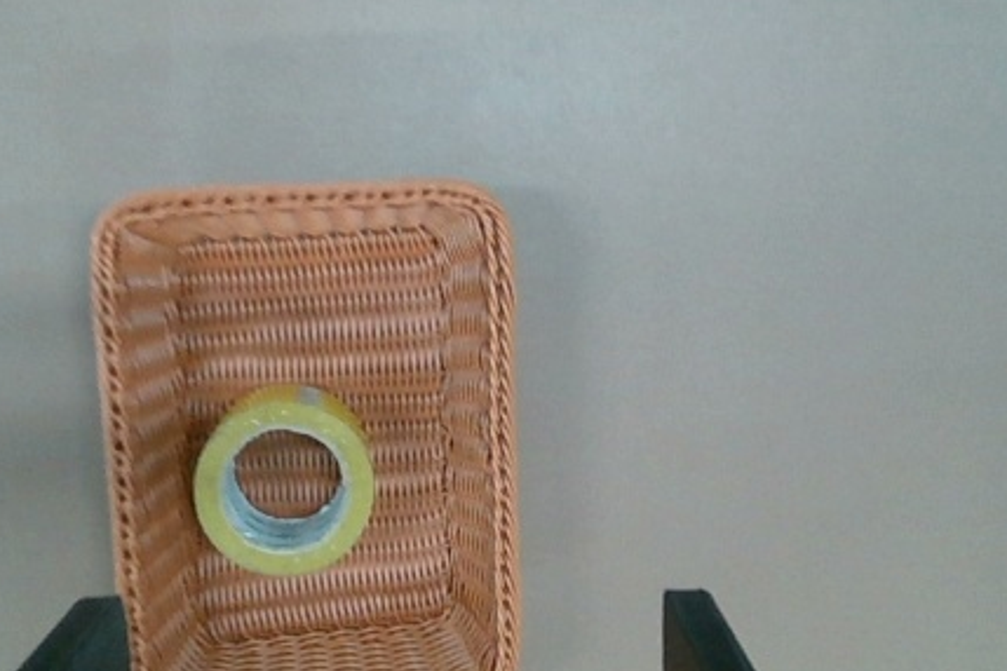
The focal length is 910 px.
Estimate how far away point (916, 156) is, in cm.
61.1
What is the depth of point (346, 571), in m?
0.62
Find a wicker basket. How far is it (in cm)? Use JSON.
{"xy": [369, 292], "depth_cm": 59.2}
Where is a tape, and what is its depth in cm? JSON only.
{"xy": [275, 545], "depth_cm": 57.4}
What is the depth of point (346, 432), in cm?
56.5
